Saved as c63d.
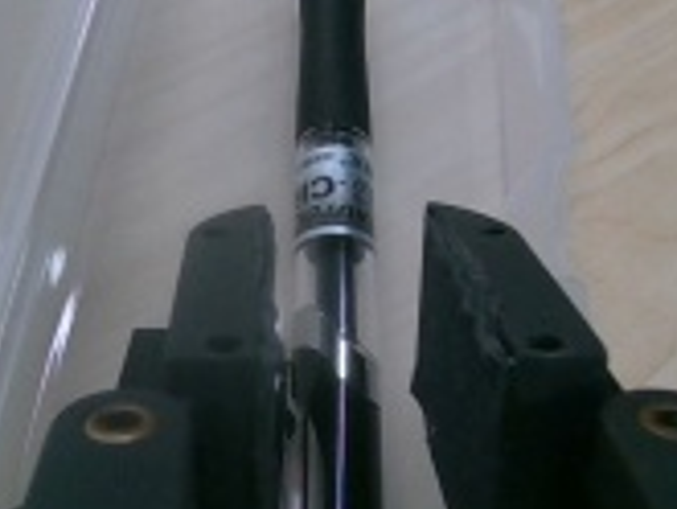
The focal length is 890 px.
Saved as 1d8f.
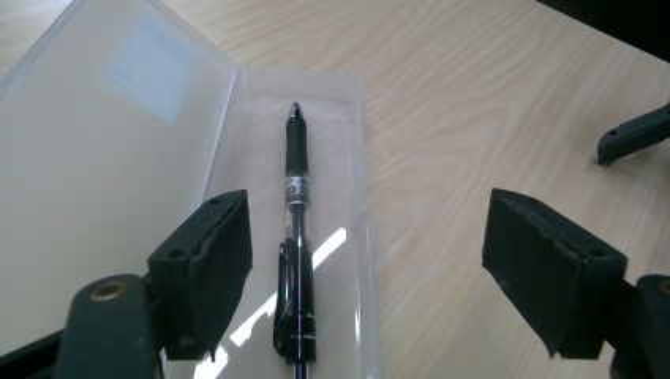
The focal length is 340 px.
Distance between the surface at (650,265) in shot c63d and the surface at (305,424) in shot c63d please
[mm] Somewhere around 81 mm.
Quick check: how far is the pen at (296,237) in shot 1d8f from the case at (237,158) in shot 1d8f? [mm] The distance is about 62 mm.
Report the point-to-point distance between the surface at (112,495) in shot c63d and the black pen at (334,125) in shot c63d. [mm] The distance is about 68 mm.
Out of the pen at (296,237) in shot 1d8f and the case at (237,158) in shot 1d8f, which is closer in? The pen is closer to the camera.
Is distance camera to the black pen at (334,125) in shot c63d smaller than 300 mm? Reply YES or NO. YES
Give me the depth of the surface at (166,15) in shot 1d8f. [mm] About 171 mm from the camera.
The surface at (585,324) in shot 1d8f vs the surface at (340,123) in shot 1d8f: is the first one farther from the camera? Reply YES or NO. NO
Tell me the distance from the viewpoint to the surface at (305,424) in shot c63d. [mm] 93 mm from the camera.
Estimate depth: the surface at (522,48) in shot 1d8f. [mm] That's 285 mm.
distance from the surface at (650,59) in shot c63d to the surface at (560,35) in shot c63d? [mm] Estimated: 18 mm.
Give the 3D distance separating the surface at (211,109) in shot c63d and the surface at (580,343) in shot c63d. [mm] Looks like 88 mm.
